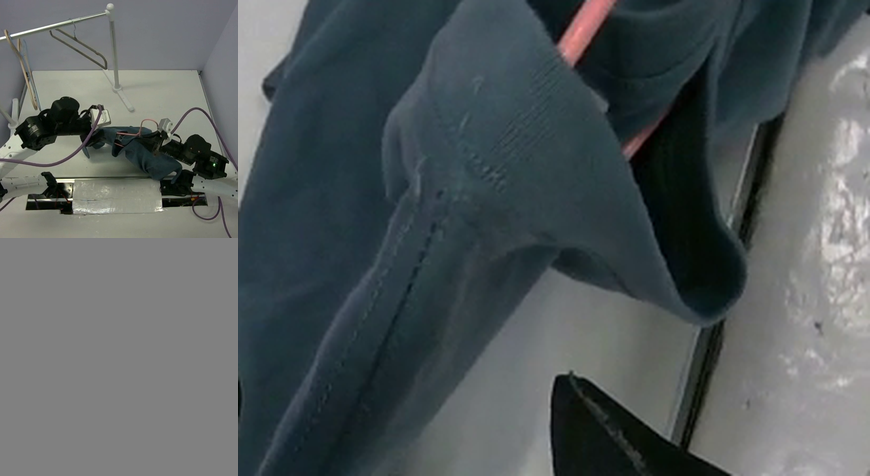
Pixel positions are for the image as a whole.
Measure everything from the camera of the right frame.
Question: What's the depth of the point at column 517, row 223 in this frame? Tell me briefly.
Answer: Approximately 6.2 inches.

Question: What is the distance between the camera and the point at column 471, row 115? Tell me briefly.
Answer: It's about 5.9 inches away.

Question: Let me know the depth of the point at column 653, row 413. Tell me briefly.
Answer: 17.6 inches or so.

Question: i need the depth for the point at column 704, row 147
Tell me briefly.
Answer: Around 8.7 inches.

